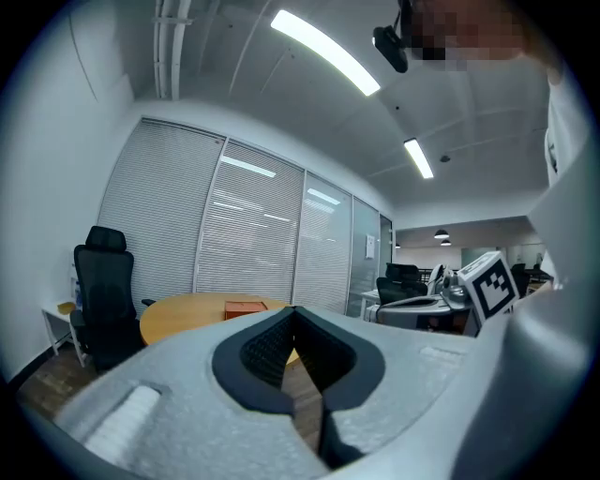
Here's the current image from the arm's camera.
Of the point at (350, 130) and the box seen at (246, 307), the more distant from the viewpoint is the point at (350, 130).
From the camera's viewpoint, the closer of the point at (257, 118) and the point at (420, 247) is the point at (257, 118).
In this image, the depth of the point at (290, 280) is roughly 1.71 m.
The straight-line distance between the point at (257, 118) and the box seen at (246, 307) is 2.21 m.
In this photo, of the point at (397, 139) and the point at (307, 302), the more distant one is the point at (397, 139).
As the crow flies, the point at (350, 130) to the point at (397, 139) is 1.00 m.
